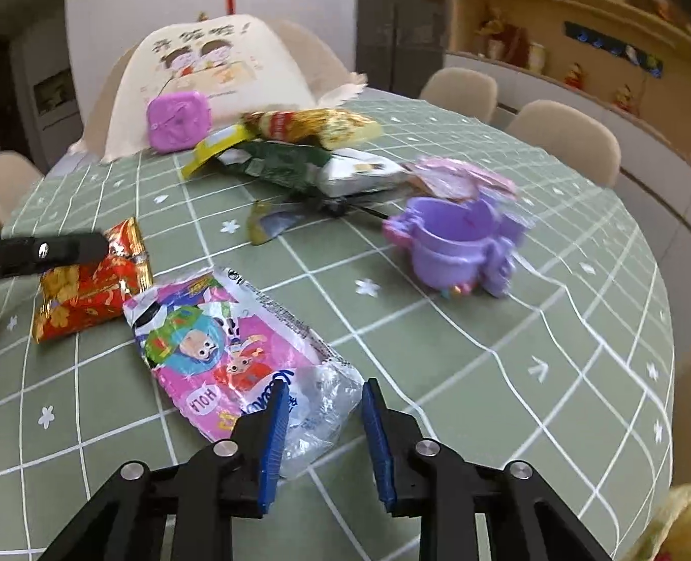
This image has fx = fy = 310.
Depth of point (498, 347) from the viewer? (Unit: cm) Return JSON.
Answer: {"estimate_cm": 15.0}
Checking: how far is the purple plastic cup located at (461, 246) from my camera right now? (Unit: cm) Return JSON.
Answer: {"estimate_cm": 14.9}
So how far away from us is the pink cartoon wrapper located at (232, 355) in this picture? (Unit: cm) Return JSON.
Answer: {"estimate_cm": 12.3}
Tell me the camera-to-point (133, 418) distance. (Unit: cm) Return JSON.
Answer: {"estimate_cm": 10.7}
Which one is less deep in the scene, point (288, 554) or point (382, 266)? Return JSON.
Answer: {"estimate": "point (288, 554)"}
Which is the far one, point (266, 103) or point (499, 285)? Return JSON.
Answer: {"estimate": "point (266, 103)"}
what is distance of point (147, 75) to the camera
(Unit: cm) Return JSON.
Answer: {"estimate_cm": 36.7}
